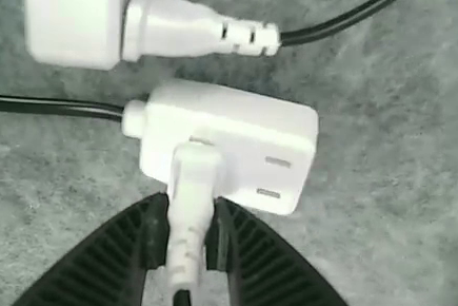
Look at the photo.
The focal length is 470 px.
**Question:** Judging by the image, how wide do you think the rounded white plug is, in centimetres? A rough figure will do.
**Answer:** 1 cm

